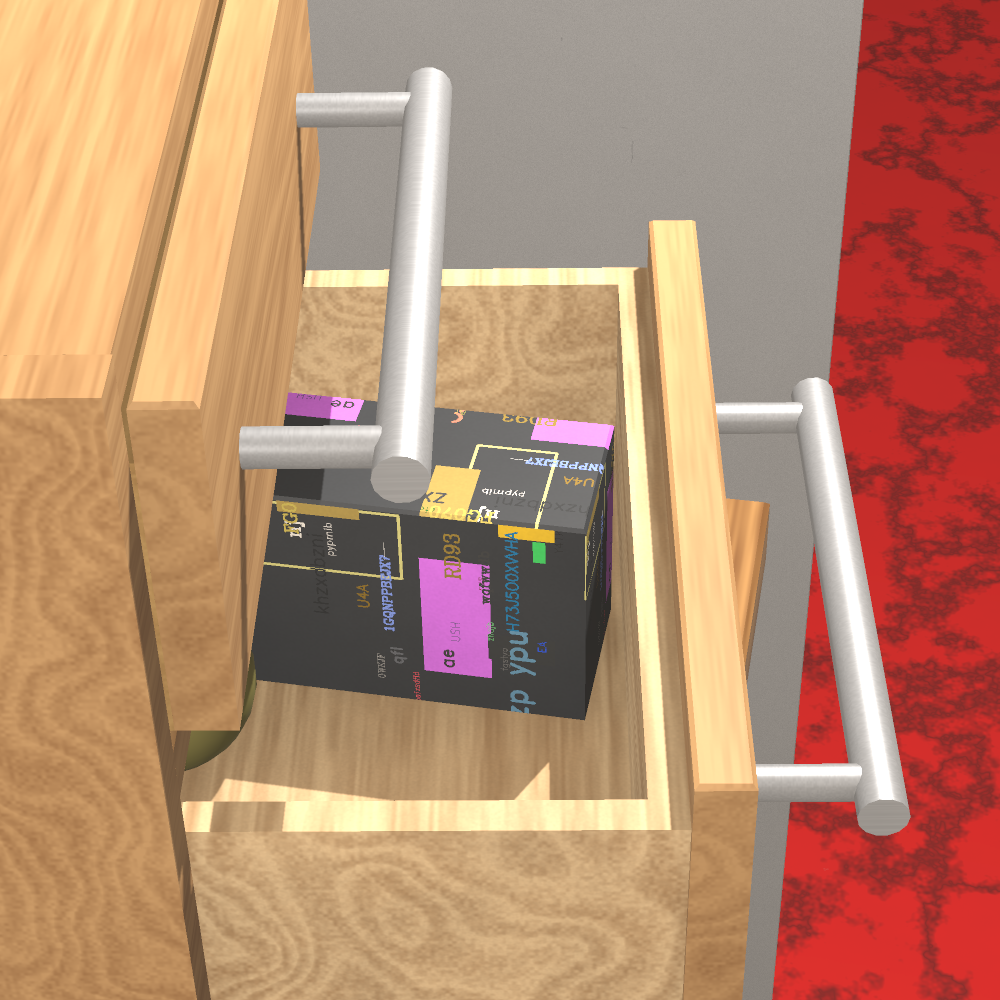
**Question:** Between the spot at pixel 889,483 and the spot at pixel 305,226, which is further from where the shot was taken?
[A] the spot at pixel 889,483
[B] the spot at pixel 305,226
**Answer:** A

**Question:** Depth to the box at 445,566, please.
[A] 4.9 cm
[B] 51.3 cm
[C] 23.4 cm
[D] 10.7 cm
**Answer:** B

**Question:** Is the spot at pixel 934,839 less than 80 cm from the camera?
[A] Yes
[B] No
**Answer:** B

**Question:** Quick one: depth of the spot at pixel 277,277?
[A] 47.3 cm
[B] 94.5 cm
**Answer:** A

**Question:** Estimate depth: the spot at pixel 610,380.
[A] 16.3 cm
[B] 31.2 cm
[C] 59.6 cm
**Answer:** C

**Question:** How far does the camera sit from the spot at pixel 336,746?
[A] 95.0 cm
[B] 170.1 cm
[C] 53.1 cm
**Answer:** C

**Question:** How far is the spot at pixel 845,806 from where the picture was taken?
[A] 162.6 cm
[B] 91.3 cm
**Answer:** A

**Question:** What's the length of the vector from the box at 445,566 to the spot at pixel 889,483?
[A] 145.1 cm
[B] 76.7 cm
[C] 40.6 cm
[D] 274.4 cm
**Answer:** A

